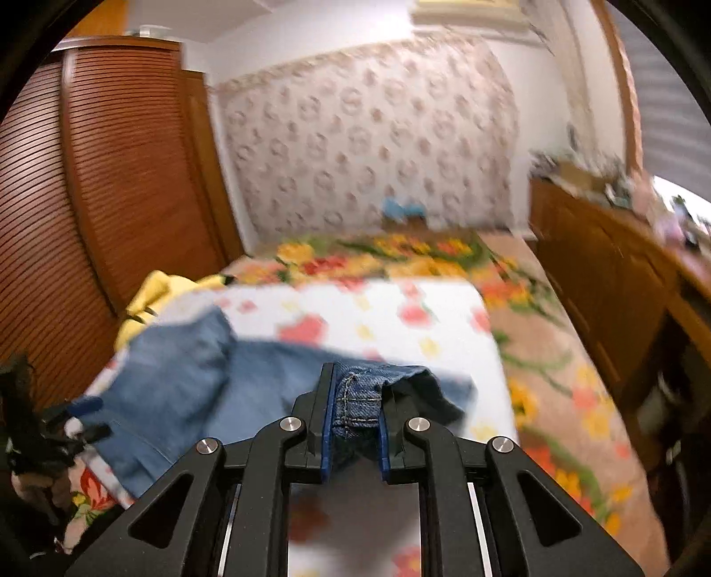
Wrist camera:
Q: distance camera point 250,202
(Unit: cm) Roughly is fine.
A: About 221 cm.
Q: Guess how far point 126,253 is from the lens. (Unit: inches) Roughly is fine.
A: About 33 in.
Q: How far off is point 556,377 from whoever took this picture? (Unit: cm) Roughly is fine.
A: About 51 cm.
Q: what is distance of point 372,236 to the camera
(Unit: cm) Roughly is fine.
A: About 150 cm.
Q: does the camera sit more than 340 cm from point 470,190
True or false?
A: False.
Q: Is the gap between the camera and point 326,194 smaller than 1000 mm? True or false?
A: False.
